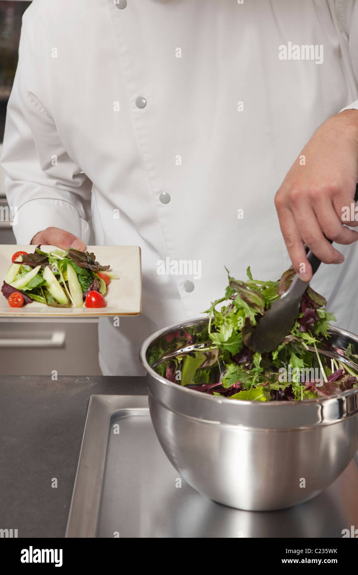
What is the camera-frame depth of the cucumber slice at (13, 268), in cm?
108.2
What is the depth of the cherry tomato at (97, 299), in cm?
100.6
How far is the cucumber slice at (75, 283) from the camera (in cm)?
111.1
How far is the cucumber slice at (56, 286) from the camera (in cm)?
112.6
